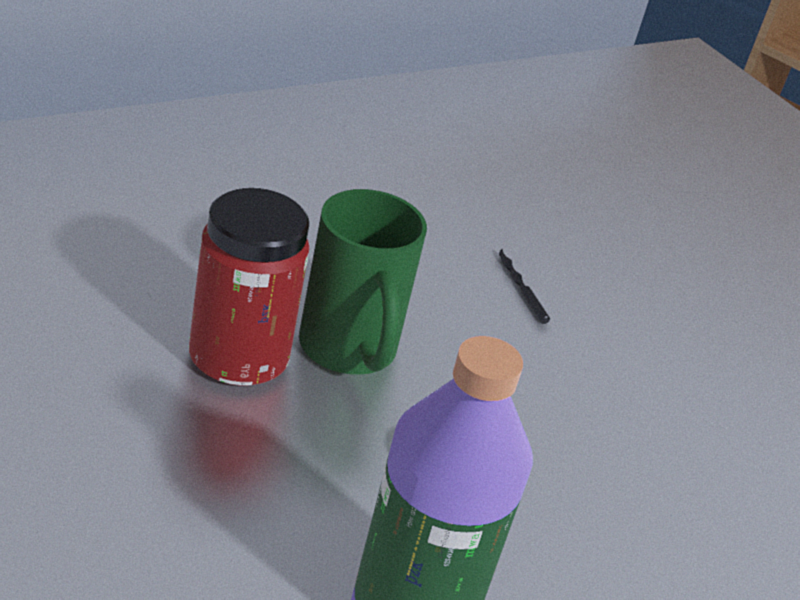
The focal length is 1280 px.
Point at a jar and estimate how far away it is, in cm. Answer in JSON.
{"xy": [249, 286], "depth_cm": 75.3}
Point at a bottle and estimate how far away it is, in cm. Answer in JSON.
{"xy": [450, 484], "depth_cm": 58.7}
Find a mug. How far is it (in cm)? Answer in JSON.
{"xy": [361, 280], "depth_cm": 79.0}
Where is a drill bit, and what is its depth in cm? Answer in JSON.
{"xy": [525, 289], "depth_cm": 93.8}
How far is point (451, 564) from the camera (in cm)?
61.6
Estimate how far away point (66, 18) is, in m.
1.077
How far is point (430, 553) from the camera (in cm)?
61.3
